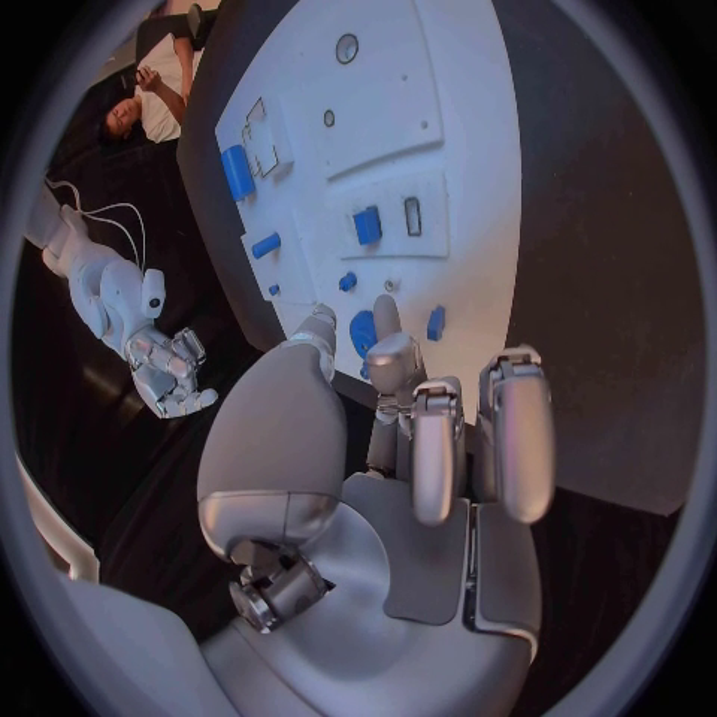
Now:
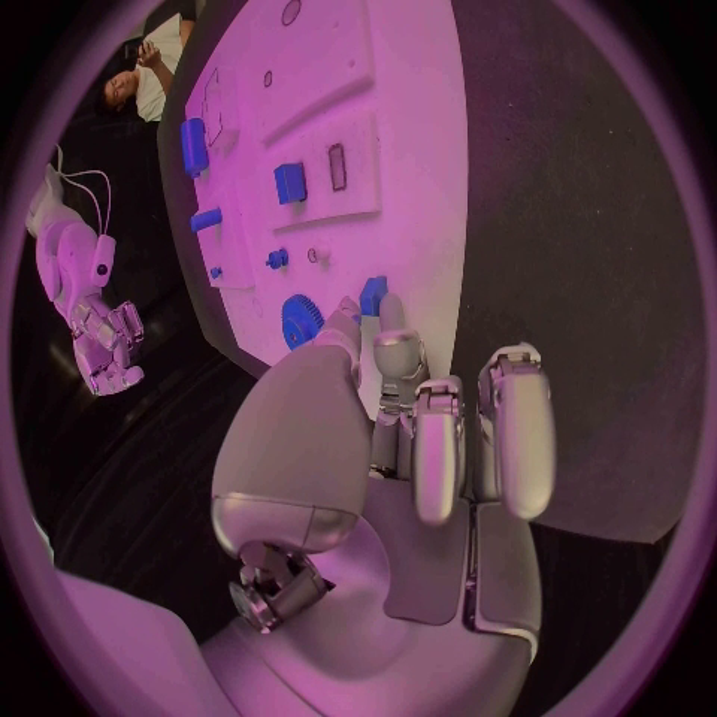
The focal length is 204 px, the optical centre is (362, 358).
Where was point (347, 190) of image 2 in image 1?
[421, 236]
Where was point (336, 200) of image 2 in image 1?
[411, 243]
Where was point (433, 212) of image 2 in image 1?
[491, 260]
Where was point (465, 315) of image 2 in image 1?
[512, 334]
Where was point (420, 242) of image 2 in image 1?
[480, 281]
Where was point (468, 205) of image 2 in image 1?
[517, 255]
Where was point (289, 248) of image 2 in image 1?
[357, 274]
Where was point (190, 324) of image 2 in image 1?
[225, 329]
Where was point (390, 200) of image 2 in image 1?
[457, 247]
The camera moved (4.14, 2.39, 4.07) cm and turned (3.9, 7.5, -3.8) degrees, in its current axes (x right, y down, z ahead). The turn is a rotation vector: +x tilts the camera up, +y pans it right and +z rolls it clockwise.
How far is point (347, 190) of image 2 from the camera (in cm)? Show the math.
Same point in image 1: (421, 236)
Lens distortion: too large to triangulate
Depth ≈ 11.6 cm
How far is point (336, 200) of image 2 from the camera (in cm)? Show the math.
Same point in image 1: (411, 243)
Lens distortion: too large to triangulate
Depth ≈ 12.3 cm
